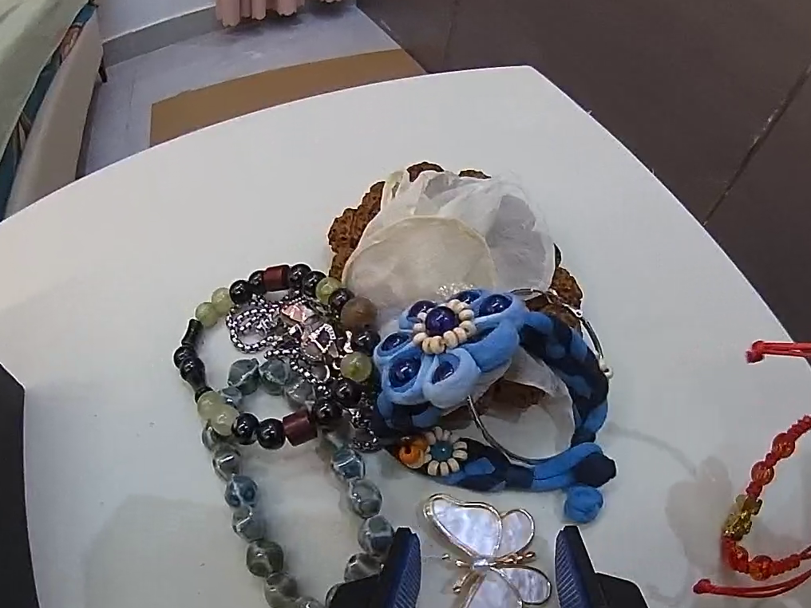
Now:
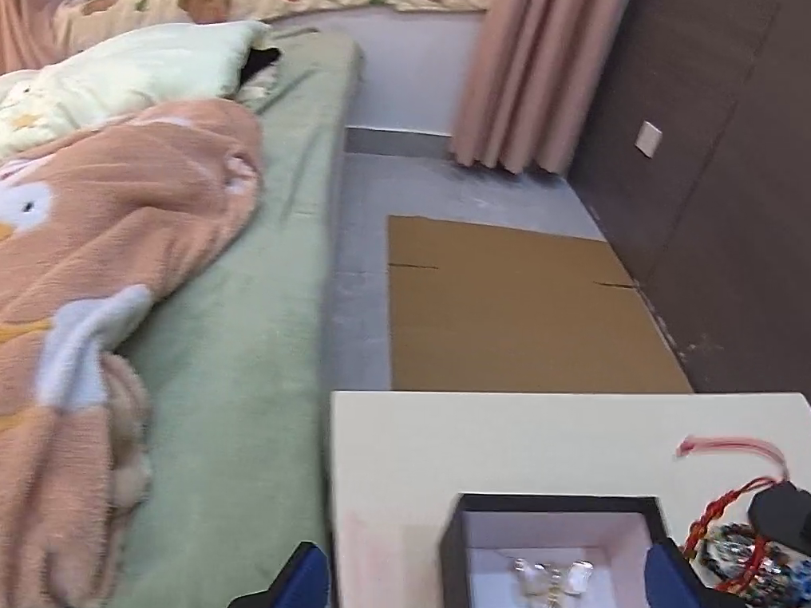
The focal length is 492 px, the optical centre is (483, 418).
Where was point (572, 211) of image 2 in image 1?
[362, 31]
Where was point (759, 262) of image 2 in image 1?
[550, 2]
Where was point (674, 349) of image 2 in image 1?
hidden
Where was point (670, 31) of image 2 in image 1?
out of view
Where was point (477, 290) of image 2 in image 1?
hidden
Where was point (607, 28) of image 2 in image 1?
out of view
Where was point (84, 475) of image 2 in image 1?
out of view
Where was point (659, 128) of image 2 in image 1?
out of view
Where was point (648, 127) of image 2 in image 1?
out of view
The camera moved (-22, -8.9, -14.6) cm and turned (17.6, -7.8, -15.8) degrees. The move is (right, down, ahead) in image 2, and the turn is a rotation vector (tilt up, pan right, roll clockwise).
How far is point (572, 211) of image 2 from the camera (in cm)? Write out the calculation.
In image 1: (362, 31)
Lens distortion: too large to triangulate
Depth ≈ 155.6 cm
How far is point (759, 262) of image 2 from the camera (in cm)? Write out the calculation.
In image 1: (550, 2)
Lens distortion: too large to triangulate
Depth ≈ 88.0 cm
